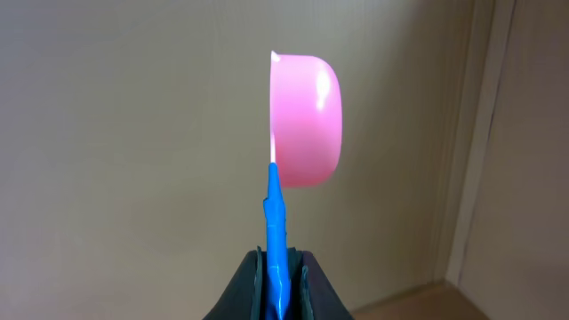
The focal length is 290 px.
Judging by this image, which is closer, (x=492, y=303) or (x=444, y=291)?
(x=492, y=303)

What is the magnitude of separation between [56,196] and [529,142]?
2.168 feet

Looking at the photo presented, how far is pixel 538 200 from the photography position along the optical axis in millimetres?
436

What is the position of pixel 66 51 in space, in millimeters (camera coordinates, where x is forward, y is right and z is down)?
(303, -229, -115)

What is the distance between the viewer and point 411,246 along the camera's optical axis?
59.3cm

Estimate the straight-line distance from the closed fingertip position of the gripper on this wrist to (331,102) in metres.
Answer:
0.073

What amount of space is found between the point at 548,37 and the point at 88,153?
61.1cm

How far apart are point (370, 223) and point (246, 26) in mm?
394

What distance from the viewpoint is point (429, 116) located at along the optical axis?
0.478 m

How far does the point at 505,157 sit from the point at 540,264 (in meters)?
0.176

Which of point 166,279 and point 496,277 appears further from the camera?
point 496,277

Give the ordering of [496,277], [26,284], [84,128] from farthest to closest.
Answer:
1. [496,277]
2. [26,284]
3. [84,128]

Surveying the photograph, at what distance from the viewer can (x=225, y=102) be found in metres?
0.372

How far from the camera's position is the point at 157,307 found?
18.43 inches

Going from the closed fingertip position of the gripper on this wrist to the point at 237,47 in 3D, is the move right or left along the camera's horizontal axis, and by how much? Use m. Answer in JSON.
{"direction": "left", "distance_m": 0.053}

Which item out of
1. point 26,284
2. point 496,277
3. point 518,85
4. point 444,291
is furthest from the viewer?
point 444,291

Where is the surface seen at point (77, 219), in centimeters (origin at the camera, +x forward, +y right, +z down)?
(37.5, -26.7, 7.8)

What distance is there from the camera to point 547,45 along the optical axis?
1.260 ft

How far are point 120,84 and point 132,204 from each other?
0.159 meters

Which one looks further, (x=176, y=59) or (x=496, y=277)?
(x=496, y=277)

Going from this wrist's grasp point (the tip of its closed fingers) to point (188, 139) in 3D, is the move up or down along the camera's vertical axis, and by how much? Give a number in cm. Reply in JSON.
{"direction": "up", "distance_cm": 6.1}

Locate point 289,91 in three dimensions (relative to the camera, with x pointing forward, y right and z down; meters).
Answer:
(0.128, 0.003, -0.030)

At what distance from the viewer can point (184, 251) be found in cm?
44.1

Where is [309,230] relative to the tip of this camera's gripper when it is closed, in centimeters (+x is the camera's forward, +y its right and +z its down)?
(40.2, 4.9, 8.8)

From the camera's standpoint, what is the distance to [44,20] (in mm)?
289

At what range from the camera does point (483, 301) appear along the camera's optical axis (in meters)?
0.579

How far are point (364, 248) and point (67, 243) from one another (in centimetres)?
48.4
